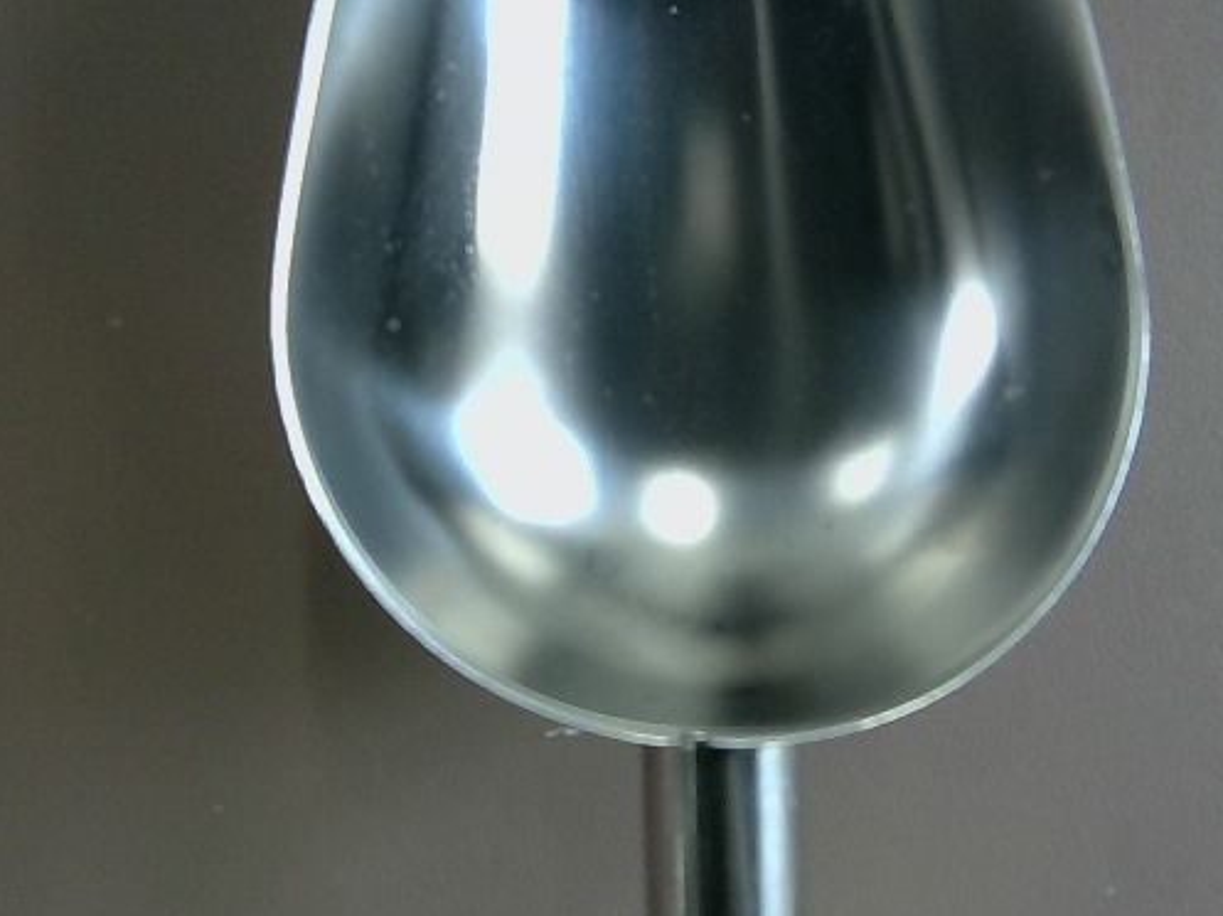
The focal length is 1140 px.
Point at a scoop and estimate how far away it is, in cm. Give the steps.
Position in the image: (712, 316)
Opposite edges: (301, 470), (1123, 470)
Span in pixels = 1123 - 301 = 822 px
Actual span ≈ 9.7 cm
Depth = focal length · actual span / span in pixels = 1140 · 9.7 / 822 = 13.5 cm
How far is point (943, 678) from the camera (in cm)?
13.0
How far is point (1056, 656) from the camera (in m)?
0.177
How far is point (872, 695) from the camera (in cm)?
12.8
